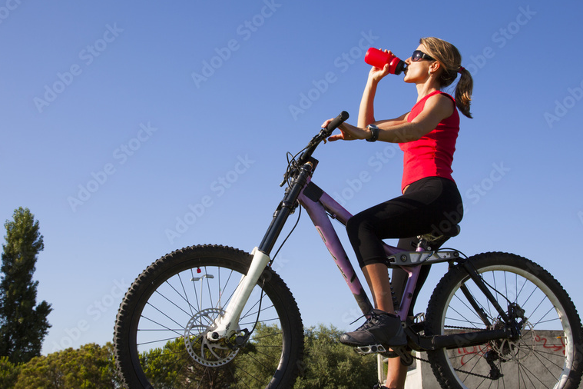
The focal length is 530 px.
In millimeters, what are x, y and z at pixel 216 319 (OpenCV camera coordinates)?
(-408, 684, 2909)

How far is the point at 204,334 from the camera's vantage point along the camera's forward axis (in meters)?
2.90

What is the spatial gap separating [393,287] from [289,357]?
1.02 meters

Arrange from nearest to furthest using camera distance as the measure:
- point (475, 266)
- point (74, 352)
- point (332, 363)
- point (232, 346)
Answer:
1. point (232, 346)
2. point (475, 266)
3. point (332, 363)
4. point (74, 352)

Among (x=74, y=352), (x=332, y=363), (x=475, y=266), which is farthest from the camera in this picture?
(x=74, y=352)

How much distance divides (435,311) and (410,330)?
22cm

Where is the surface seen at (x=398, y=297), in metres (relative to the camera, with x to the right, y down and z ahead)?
(0.72, 0.69, 3.59)

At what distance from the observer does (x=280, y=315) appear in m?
3.07

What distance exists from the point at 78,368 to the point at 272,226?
20.1m

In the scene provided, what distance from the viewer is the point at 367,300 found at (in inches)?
124

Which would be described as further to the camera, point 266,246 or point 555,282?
point 555,282

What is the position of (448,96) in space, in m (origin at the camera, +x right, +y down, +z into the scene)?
(1.02, -0.64, 3.51)

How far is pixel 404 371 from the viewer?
3.78m

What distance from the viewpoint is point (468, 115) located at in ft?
12.3

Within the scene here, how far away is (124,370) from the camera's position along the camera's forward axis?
2.74 meters

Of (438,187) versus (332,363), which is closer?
(438,187)

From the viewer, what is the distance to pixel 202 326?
2911 millimetres

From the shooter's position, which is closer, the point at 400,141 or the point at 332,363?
the point at 400,141

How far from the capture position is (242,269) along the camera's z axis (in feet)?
10.1

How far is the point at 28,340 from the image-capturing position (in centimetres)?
3222

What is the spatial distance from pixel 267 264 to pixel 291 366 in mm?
582

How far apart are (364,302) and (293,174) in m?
0.88

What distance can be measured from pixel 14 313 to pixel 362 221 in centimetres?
3492
